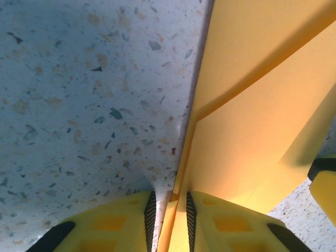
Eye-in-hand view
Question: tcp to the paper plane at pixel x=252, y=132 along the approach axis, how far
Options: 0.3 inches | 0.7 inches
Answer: 0.7 inches

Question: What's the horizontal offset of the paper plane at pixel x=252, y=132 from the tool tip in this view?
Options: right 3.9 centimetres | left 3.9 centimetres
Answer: right 3.9 centimetres

